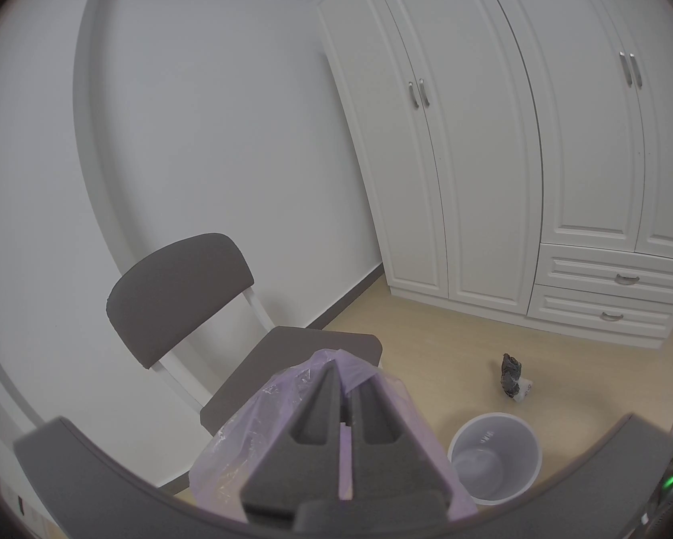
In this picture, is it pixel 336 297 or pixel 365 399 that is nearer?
pixel 365 399

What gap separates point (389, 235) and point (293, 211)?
0.523 m

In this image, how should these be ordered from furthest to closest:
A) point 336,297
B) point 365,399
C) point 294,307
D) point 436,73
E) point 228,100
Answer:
point 336,297, point 294,307, point 228,100, point 436,73, point 365,399

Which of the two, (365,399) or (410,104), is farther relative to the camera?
(410,104)

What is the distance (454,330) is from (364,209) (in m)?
0.919

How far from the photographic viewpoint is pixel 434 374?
776 millimetres

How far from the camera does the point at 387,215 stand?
1030mm

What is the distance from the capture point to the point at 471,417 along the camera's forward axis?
0.560 m

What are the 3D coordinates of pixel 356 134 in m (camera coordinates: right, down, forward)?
(0.098, -0.655, 0.886)

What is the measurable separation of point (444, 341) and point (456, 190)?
68.7cm

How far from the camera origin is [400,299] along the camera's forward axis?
128.6 centimetres

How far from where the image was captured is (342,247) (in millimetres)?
1272

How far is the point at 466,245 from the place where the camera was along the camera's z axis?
2.639 ft

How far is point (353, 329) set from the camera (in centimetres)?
116.8

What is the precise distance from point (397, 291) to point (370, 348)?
0.864 m

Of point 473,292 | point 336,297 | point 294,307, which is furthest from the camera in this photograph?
point 336,297

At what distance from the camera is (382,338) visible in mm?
1047

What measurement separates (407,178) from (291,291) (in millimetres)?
790

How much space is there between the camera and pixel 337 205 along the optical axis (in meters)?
1.191

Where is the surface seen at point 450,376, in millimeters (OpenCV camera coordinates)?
(463, 446, 737)

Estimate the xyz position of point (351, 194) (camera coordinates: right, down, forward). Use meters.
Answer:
(0.095, -0.471, 1.256)

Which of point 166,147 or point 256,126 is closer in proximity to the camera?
point 166,147

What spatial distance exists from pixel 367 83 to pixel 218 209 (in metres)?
0.848
